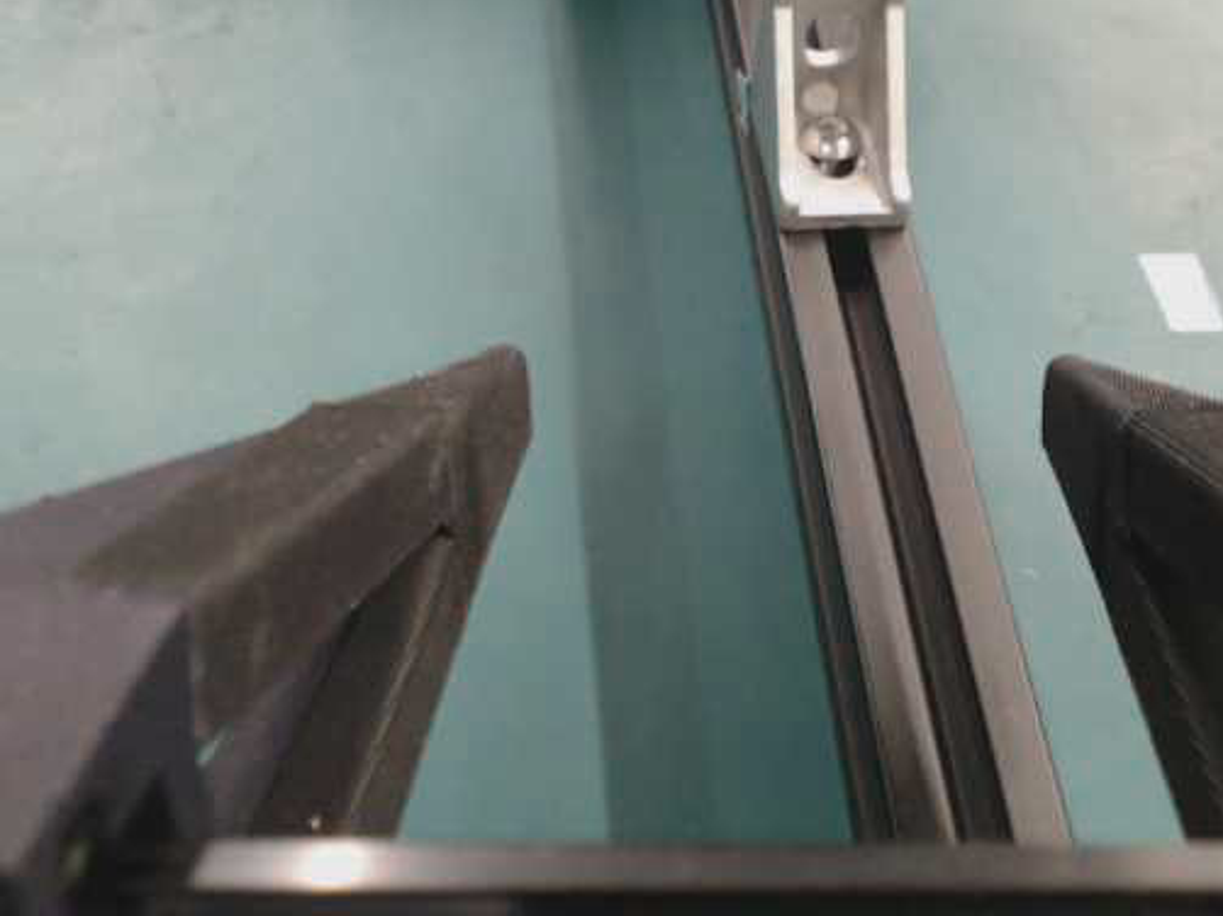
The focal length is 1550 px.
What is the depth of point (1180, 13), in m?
0.321
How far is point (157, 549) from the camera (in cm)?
10.2
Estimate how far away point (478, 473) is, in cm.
14.4
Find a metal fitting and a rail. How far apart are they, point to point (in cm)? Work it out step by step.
Metal fitting: pixel (841, 88), depth ≈ 22.5 cm
Rail: pixel (890, 481), depth ≈ 19.1 cm
Offset in the image plane ≈ 5.4 cm
Depth offset = 22.5 - 19.1 = 3.4 cm
Distance = √(offset in the image plane² + depth offset²) = √(5.4² + 3.4²) = 6.4 cm
